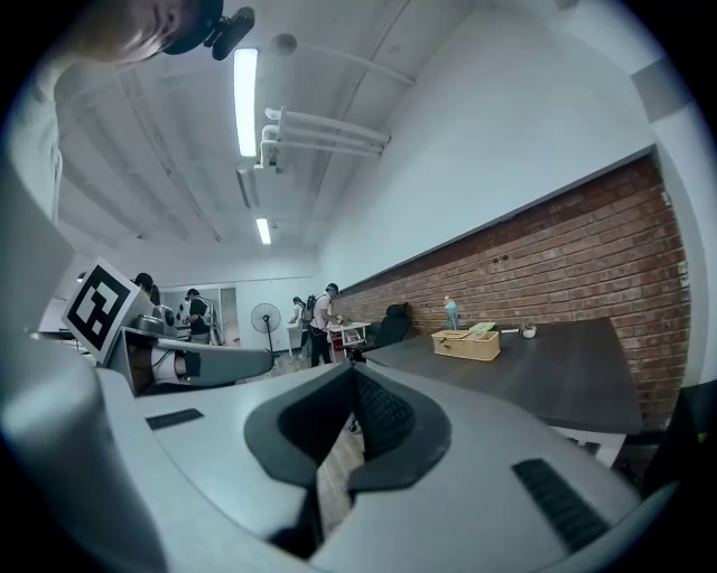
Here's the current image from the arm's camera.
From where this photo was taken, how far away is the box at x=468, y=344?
0.64 m.
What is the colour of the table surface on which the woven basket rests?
The table surface is dark, close to black or dark brown.
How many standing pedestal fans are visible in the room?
One fan.
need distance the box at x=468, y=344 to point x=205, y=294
5.68 m.
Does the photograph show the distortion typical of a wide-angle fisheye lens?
Yes, the view is strongly curved and the corners are dark.
